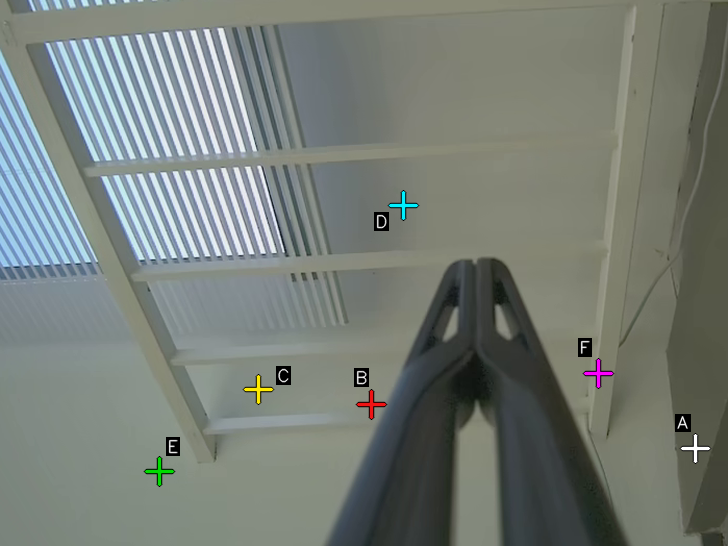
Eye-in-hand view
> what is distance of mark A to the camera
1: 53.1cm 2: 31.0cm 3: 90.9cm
3
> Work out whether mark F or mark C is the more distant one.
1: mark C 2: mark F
1
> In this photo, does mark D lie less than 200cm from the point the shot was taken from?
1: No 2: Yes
2
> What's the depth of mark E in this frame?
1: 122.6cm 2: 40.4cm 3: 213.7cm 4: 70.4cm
1
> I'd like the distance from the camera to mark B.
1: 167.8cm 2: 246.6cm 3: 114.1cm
3
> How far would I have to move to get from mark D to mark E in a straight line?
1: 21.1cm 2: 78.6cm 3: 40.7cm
2
